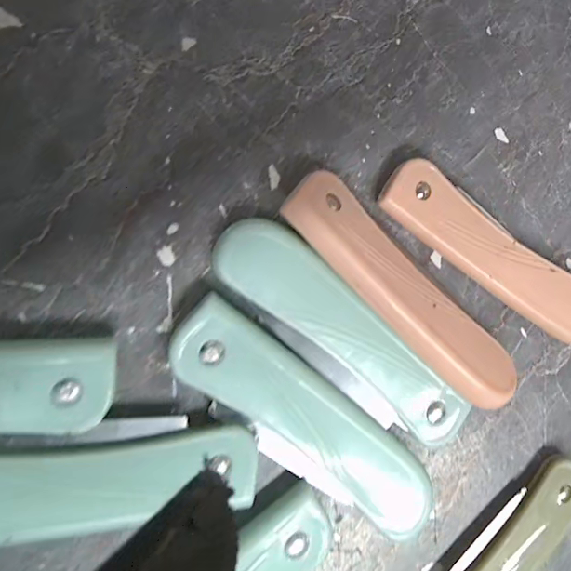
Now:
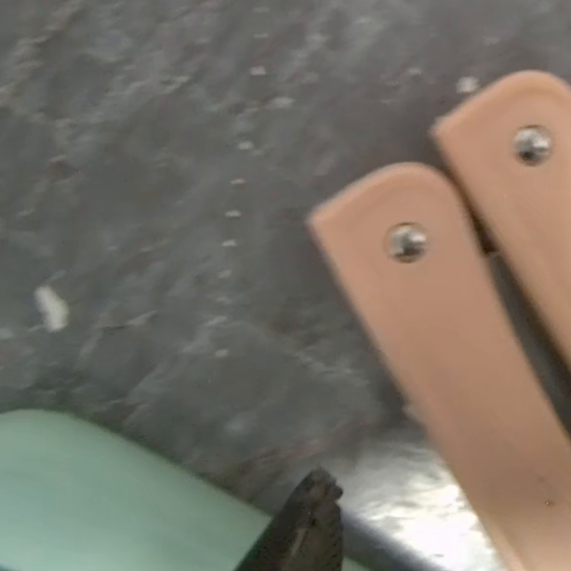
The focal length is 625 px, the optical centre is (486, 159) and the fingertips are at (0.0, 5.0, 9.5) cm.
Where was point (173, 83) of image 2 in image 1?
[352, 81]
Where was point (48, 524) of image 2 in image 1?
[269, 279]
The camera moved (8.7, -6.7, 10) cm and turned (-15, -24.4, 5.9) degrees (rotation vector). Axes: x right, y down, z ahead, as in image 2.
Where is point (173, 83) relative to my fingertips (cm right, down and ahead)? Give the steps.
Match in image 1: (352, 81)
Lens distortion: small
Without the rotation = (352, 81) rotated by (15, 24.4, -5.9) degrees = (606, -96)
Parallax in x = 606 - 173 = 433 px
Pixels from centre = 606 - 486 = 120 px
Depth = (focal length * move right - pixels from centre * move ahead) / parallax = (625 * 8.7 - 120 * 10) / 433 = (5437.5 - 1200) / 433 = 4237.5 / 433 = 9.8 cm
Right of the camera = (x - centre x) * depth / focal length = (173 - 486) * 9.8 / 625 = -4.9 cm
Down from the camera = (y - centre y) * depth / focal length = (83 - 159) * 9.8 / 625 = -1.2 cm
Offset = (right, down, depth) - fingertips = (-4.9, -1.2, 9.8) - (0.0, 5.0, 9.5) = (-4.9, -6.2, 0.3) cm
If I closed now, would that point be between the fingertips? no
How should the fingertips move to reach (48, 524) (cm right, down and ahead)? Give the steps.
Match in image 1: (269, 279)
Lens distortion: small
Without the rotation = (269, 279) rotated by (15, 24.4, -5.9) degrees = (550, 117)
Parallax in x = 550 - 48 = 502 px
Pixels from centre = 550 - 486 = 64 px
Depth = (focal length * move right - pixels from centre * move ahead) / parallax = (625 * 8.7 - 64 * 10) / 502 = (5437.5 - 640) / 502 = 4797.5 / 502 = 9.6 cm
Right of the camera ≈ -6.7 cm
Down from the camera ≈ 5.3 cm
Offset = (right, down, depth) - fingertips = (-6.7, 5.3, 9.6) - (0.0, 5.0, 9.5) = (-6.7, 0.3, 0.1) cm
If I closed now, would that point be between the fingertips? no
